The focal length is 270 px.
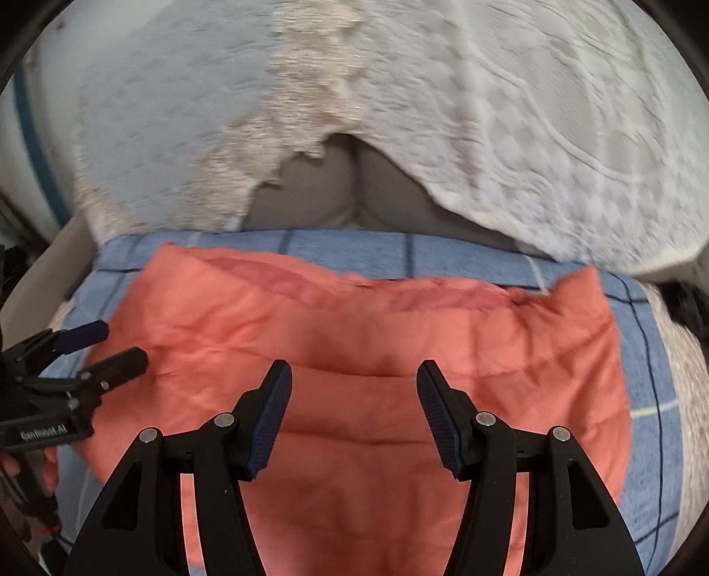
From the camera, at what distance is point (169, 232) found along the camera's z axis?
38.1cm

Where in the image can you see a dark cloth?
[683,305]

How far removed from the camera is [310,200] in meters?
0.346

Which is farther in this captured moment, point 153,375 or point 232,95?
point 232,95

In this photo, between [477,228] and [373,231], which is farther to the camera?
[373,231]

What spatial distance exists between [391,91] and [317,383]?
0.306m

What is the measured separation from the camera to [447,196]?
0.277 m

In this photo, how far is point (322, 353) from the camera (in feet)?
0.557

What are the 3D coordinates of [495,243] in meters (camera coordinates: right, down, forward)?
(0.177, -0.065, 0.300)

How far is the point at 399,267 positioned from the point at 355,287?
6.4 centimetres

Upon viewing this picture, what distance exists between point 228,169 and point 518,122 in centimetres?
35.6

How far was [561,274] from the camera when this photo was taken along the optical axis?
26.6 centimetres

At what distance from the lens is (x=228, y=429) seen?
2.73 inches

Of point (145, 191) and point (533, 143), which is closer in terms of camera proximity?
point (533, 143)

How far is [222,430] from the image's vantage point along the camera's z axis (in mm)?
69

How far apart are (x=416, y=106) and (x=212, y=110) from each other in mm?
254

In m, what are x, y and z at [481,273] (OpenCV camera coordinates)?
(0.144, -0.026, 0.282)

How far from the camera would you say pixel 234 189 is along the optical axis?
12.40 inches
